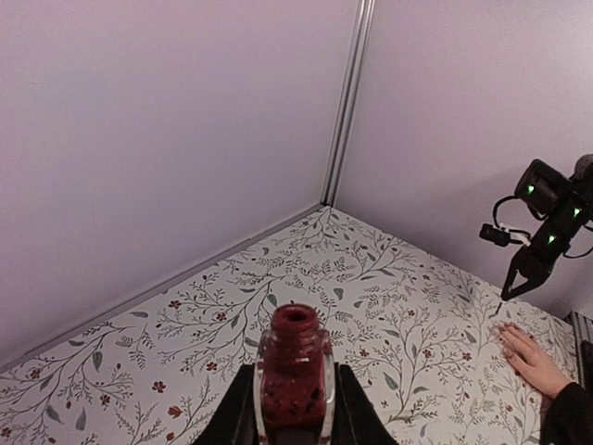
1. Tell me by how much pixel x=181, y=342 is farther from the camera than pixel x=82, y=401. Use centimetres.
The additional distance from the camera to pixel x=181, y=342, beyond pixel x=82, y=401, is 11.7 cm.
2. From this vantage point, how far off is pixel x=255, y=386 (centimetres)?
The camera is separated from pixel x=255, y=386 by 7.8 cm.
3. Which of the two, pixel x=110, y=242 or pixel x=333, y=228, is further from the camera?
Of pixel x=110, y=242 and pixel x=333, y=228, the camera is farther from pixel x=333, y=228.
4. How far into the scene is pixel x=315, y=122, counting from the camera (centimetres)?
Pixel x=315, y=122 sits 69.5 cm from the camera.
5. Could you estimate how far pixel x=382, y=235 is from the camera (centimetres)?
Along the camera's viewing axis, pixel x=382, y=235 is 73.4 cm out.
